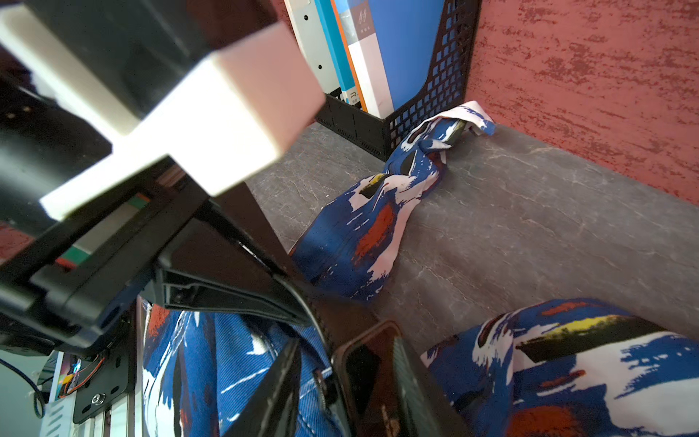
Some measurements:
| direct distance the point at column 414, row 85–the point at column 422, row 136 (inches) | 3.7 |
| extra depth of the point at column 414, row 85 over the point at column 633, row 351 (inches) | 9.1 |
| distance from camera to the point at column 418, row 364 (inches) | 3.0 |
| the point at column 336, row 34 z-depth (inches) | 16.9 |
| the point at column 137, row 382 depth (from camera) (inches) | 12.9 |
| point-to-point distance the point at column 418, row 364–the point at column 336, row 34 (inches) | 19.2 |
